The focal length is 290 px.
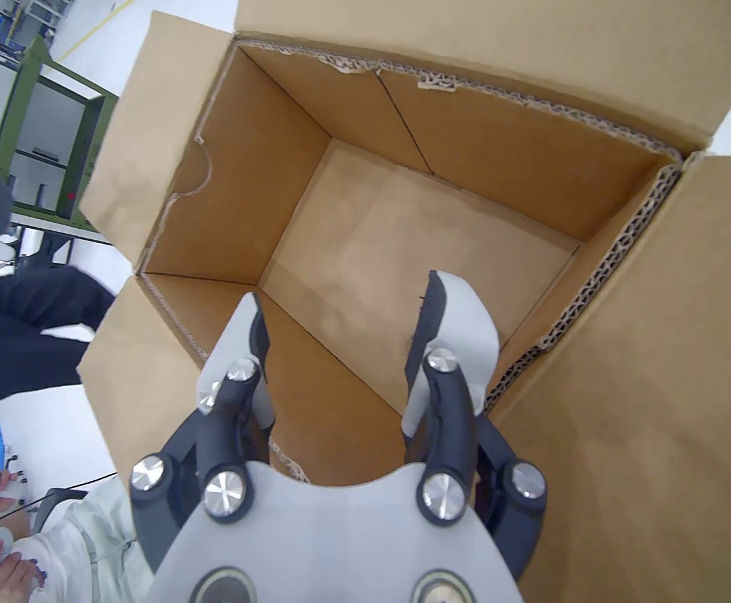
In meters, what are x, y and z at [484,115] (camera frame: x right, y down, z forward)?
(0.061, -0.095, 0.144)

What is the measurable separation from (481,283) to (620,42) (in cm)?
19.1

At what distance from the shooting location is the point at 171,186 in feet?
0.801

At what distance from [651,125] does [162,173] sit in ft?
1.079

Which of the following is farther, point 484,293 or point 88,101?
point 88,101

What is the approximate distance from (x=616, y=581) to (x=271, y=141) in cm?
37.4

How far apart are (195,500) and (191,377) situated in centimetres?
16.8

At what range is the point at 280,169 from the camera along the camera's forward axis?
12.47 inches

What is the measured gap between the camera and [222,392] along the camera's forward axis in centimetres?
7.9

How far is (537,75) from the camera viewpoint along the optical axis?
0.110 meters

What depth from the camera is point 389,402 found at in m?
0.300

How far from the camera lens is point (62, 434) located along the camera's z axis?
1.909 meters

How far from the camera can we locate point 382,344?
0.307 m

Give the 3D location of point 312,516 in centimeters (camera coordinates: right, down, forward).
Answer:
(-1.0, 4.2, 5.4)

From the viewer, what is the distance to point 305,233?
14.10 inches

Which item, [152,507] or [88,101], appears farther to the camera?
[88,101]

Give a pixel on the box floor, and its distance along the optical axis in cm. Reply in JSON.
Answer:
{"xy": [393, 229], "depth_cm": 30.7}

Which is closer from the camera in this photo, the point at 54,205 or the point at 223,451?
the point at 223,451
